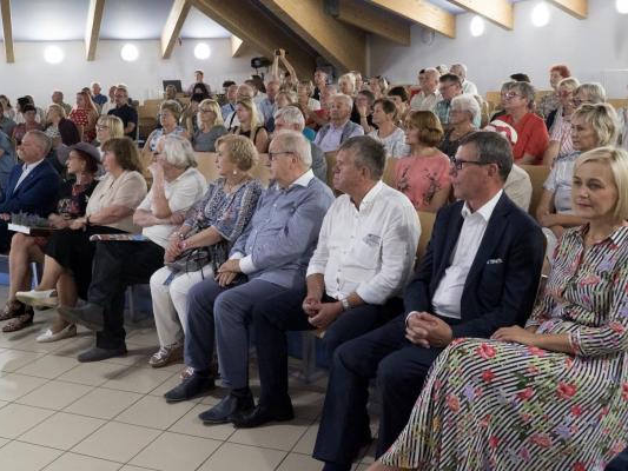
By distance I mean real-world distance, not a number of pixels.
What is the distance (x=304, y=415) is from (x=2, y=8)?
10835mm

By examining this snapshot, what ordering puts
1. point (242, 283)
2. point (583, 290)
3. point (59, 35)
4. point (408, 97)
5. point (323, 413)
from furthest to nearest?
point (59, 35) > point (408, 97) > point (242, 283) > point (323, 413) > point (583, 290)

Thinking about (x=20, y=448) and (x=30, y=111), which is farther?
(x=30, y=111)

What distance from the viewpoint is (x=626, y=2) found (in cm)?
801

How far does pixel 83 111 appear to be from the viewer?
25.6 feet

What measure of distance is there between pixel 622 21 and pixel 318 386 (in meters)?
6.73

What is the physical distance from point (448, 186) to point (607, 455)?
1.86 meters

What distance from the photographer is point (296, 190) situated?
312 cm

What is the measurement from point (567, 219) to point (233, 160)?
1.55 metres

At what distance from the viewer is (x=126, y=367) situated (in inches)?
139

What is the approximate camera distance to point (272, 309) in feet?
9.32

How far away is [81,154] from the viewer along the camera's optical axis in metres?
4.19

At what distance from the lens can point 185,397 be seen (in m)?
3.13

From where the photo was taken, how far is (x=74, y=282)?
13.0 ft

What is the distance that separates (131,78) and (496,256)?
42.8 feet

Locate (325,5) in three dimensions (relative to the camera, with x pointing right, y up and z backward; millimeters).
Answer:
(175, 3423, -10610)

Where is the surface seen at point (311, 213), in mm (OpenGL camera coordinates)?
(-10, 94, -3064)

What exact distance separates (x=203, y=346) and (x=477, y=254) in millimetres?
1420

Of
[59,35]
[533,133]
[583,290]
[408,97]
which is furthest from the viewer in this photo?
[59,35]

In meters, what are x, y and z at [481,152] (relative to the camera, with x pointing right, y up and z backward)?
(0.53, 0.26, -2.28)

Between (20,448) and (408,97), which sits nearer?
(20,448)

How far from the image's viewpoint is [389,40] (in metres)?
11.7
